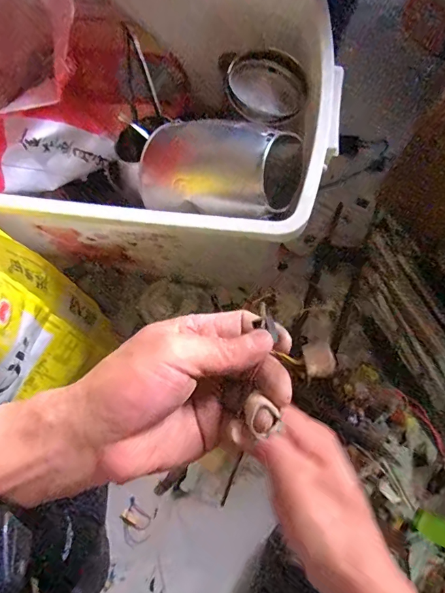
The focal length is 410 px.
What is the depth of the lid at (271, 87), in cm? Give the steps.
Endpoints: (225, 88), (307, 88)
Actual size ≈ 11.6 cm
Size in pixels = 307 − 225 = 82 px
Depth = focal length × actual size ÷ size in pixels = 410 × 11.6 ÷ 82 = 58.0 cm
